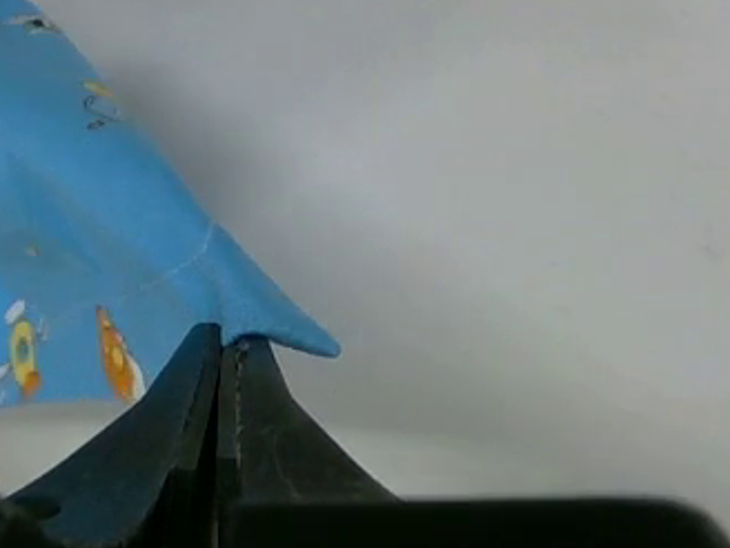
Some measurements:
| the point at (386, 199) vs the point at (136, 79) closest | point at (386, 199) |
| 3D dist the point at (176, 517) to the point at (544, 295) (cm) | 29 |
| the point at (386, 199)–the point at (437, 232) distance (cm) | 3 |
| the point at (176, 517) distance from viewpoint (cm) | 7 |
